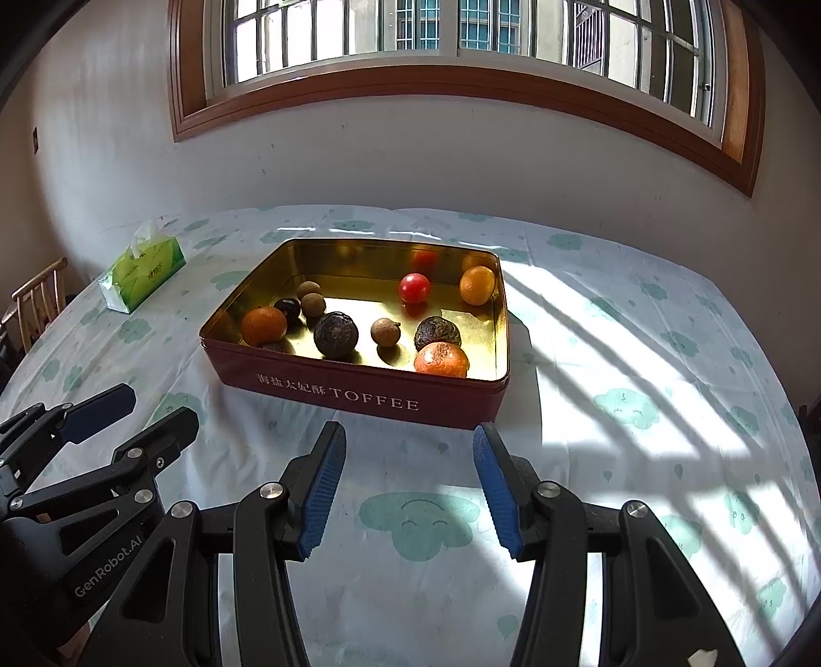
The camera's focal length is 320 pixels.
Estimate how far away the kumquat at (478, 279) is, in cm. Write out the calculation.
Actual size ~ 4.1 cm
Edges: (472, 305), (482, 265)
Size in the image = sqrt((482 - 472)**2 + (305 - 265)**2) = 41 px
Distance from the camera = focal length * actual size / size in the image = 320 * 4.1 / 41 = 32.0 cm
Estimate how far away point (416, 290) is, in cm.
30.1
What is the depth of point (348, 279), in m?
0.351
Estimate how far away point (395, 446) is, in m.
0.205
